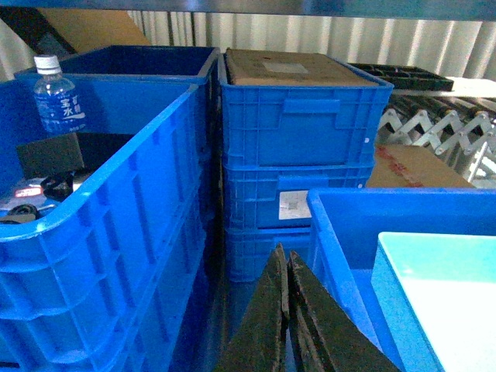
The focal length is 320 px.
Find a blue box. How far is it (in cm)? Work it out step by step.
Position in the image: (276, 125)
Opposite edges: (222, 111), (382, 111)
Size in the image = 382 − 222 = 160 px
True size ≈ 30.1 cm
Depth = focal length × true size ÷ size in the image = 320 × 30.1 ÷ 160 = 60.2 cm
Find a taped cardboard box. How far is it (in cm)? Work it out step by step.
Position in the image: (250, 67)
Opposite edges: (227, 66), (352, 70)
Size in the image = √((352 − 227)² + (70 − 66)²) = 125 px
True size ≈ 28.8 cm
Depth = focal length × true size ÷ size in the image = 320 × 28.8 ÷ 125 = 73.7 cm
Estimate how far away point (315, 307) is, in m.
0.073
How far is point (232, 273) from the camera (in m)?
0.757
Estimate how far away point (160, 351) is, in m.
0.417
